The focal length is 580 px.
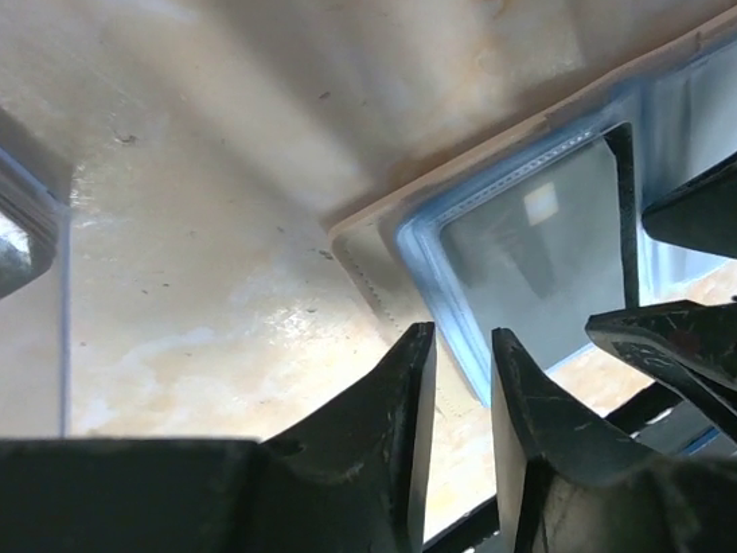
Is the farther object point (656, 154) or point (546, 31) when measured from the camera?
point (656, 154)

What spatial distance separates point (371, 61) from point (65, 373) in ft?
0.320

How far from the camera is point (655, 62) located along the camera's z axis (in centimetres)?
13.3

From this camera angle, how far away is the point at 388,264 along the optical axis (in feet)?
0.496

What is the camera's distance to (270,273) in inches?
5.58

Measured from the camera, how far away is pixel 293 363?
165 millimetres

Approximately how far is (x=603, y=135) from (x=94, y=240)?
11.7cm

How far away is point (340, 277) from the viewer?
0.489 feet

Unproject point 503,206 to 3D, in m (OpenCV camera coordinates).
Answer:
(0.035, -0.018, 0.145)

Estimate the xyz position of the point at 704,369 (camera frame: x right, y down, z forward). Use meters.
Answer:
(0.065, 0.018, 0.104)

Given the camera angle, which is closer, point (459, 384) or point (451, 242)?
point (451, 242)

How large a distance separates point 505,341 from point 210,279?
6.8cm

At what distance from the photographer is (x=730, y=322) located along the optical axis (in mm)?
97

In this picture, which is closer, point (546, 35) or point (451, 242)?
point (546, 35)

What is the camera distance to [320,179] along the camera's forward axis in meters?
0.129

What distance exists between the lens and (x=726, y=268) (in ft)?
0.683

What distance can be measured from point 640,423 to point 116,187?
265 mm

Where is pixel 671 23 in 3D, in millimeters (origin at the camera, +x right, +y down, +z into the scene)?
(72, -61, 128)

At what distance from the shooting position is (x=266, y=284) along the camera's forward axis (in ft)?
0.472

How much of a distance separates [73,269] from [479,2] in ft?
0.318

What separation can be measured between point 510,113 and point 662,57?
0.042m

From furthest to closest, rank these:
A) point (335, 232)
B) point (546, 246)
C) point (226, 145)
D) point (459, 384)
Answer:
point (459, 384), point (546, 246), point (335, 232), point (226, 145)

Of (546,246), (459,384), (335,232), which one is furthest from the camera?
(459,384)
